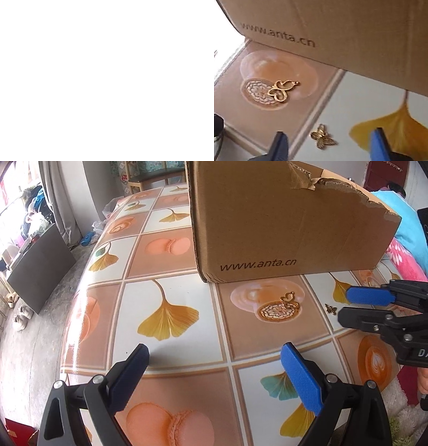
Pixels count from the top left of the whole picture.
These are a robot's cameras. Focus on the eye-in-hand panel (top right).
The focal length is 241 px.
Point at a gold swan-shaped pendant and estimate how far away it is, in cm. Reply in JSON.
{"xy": [282, 89], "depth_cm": 16.6}
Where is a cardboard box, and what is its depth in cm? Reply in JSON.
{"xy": [408, 7], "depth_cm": 9.4}
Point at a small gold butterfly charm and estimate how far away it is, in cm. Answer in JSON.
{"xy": [323, 137], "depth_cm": 14.0}
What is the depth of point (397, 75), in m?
0.139
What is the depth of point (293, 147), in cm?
14.0
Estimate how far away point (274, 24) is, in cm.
16.2
